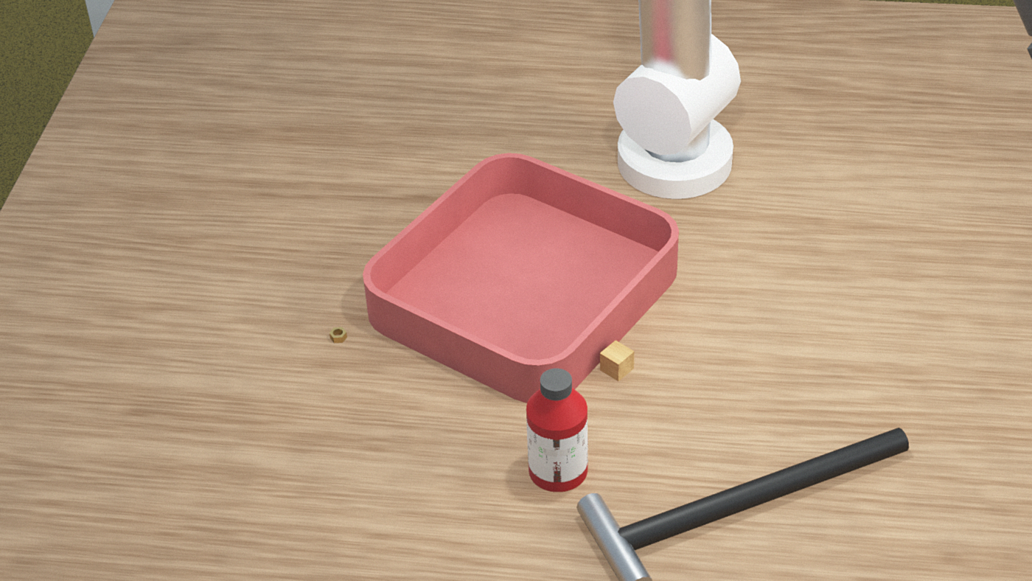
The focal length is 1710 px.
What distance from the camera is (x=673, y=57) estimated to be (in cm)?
189.2

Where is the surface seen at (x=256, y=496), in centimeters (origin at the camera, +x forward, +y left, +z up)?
(167.9, 25.5, -20.2)

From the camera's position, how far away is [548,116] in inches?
83.41

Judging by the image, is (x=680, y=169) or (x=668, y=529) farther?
(x=680, y=169)

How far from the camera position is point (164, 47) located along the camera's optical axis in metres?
2.258

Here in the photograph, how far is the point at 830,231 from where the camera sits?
194.3 cm

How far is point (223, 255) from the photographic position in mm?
1946

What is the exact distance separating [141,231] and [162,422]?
1.028ft

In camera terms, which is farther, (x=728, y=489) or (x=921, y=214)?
(x=921, y=214)

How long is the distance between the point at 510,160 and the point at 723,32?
431mm

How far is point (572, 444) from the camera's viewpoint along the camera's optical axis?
5.345 ft

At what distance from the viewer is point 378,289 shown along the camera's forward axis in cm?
181.1

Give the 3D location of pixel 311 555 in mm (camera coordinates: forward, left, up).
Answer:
(1623, 194, -252)

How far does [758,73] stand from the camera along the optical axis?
2172 mm

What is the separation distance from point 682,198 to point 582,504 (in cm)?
49.5

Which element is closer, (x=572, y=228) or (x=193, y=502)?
(x=193, y=502)

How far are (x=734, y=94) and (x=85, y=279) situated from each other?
77.2 cm
